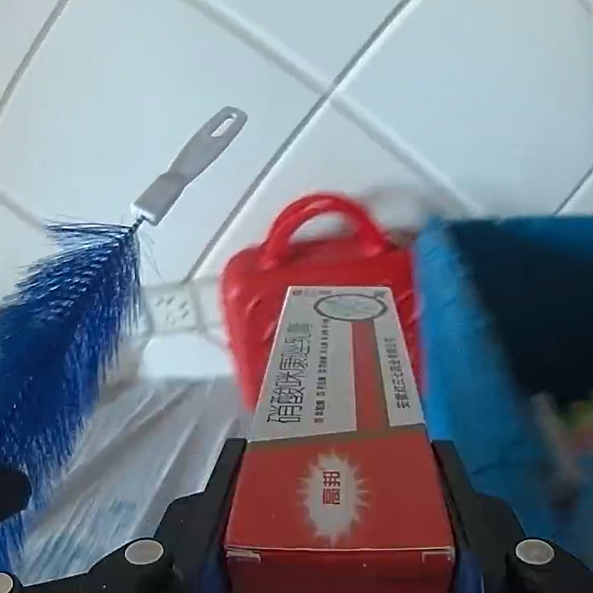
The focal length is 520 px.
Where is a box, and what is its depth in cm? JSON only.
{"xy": [338, 530], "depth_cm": 8.2}
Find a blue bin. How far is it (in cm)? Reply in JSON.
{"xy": [528, 307], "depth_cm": 56.2}
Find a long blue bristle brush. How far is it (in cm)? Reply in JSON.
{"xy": [49, 348], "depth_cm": 19.0}
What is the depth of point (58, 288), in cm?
20.4
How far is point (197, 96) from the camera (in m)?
0.68
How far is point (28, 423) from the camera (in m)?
0.18
